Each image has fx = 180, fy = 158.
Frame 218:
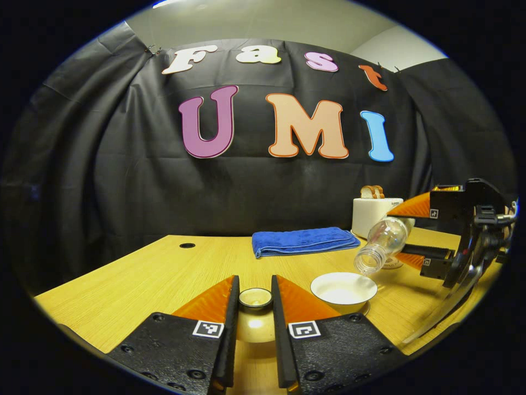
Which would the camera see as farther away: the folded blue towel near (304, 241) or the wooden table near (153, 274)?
The folded blue towel.

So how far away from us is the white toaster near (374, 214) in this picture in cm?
Approximately 47.7 cm.

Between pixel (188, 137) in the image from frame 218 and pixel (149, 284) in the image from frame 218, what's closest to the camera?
Pixel (149, 284) in the image from frame 218.

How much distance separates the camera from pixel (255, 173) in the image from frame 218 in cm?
Approximately 63.9 cm.

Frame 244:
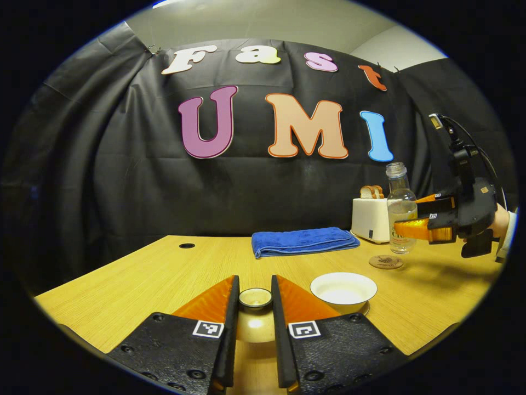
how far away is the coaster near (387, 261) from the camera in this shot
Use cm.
Approximately 30.8 cm.

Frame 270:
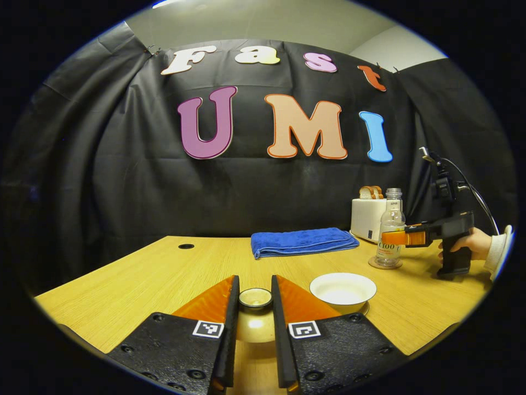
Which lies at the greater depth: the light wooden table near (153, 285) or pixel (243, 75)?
Pixel (243, 75).

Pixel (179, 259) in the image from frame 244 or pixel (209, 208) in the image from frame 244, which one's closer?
Pixel (179, 259) in the image from frame 244.

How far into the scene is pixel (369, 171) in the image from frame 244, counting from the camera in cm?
Approximately 65.9 cm.

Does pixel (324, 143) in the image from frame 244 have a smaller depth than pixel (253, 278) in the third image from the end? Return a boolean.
False

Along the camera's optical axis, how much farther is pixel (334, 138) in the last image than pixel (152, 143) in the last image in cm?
Approximately 8.7 cm.

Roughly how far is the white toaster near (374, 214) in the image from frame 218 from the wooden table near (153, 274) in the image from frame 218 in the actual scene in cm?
Approximately 63.1 cm.

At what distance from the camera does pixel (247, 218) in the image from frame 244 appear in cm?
Approximately 64.8 cm.

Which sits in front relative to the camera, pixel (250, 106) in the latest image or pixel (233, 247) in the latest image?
Pixel (233, 247) in the latest image.

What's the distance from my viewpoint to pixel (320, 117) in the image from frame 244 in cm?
Approximately 63.8 cm.

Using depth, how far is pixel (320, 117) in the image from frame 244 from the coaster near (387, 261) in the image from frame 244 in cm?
Approximately 63.9 cm.

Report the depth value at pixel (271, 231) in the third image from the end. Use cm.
Approximately 62.0 cm.

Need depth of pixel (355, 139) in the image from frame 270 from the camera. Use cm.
Approximately 66.0 cm.

